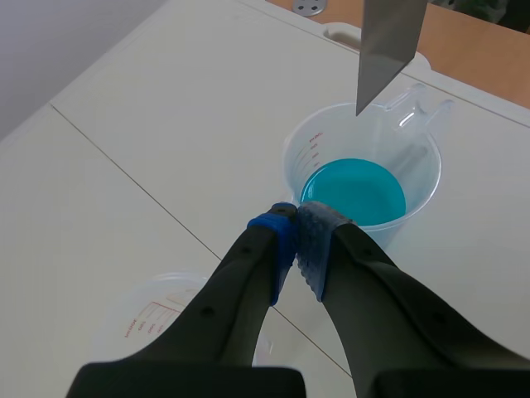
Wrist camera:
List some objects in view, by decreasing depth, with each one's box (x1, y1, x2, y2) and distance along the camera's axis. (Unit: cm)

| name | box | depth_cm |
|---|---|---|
| teal liquid | [301, 158, 406, 226] | 25.7 |
| clear plastic measuring cup | [283, 84, 452, 247] | 22.9 |

